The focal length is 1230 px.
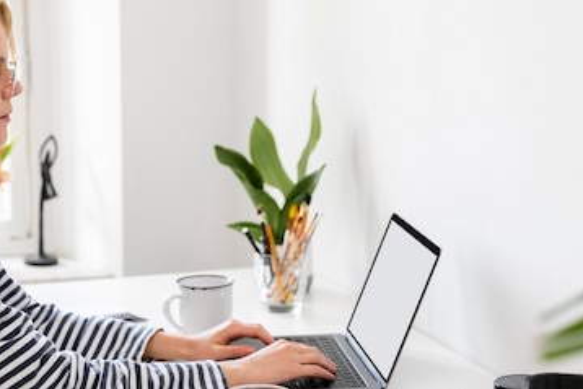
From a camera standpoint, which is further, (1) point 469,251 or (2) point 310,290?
(2) point 310,290

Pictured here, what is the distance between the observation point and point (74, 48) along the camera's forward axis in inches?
117

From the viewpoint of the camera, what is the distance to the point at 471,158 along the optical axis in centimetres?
180

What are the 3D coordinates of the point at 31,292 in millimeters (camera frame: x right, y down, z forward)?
(-485, 183, 2265)

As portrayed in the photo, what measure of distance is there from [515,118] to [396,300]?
30 cm

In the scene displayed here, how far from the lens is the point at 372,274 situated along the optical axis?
1868 mm

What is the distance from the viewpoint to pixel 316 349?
5.45 ft

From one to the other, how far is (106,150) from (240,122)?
0.32 m

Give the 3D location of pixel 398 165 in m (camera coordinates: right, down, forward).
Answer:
(0.18, -0.05, 2.04)

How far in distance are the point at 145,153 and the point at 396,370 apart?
1171 millimetres

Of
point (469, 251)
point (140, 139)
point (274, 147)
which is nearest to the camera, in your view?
point (469, 251)

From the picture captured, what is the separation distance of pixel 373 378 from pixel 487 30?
0.51 meters

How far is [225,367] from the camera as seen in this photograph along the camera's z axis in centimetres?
157

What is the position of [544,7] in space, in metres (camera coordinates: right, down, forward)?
(0.32, -0.24, 1.59)

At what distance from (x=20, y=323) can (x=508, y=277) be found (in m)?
0.67

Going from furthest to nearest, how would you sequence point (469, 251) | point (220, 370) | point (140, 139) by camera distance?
point (140, 139), point (469, 251), point (220, 370)

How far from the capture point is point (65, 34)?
119 inches

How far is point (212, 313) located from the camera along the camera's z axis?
6.27ft

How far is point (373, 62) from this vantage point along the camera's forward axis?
211 cm

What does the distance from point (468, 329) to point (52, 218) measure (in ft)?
5.08

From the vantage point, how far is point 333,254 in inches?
92.2

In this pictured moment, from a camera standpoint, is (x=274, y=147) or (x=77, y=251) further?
(x=77, y=251)

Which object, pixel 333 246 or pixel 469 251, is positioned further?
pixel 333 246
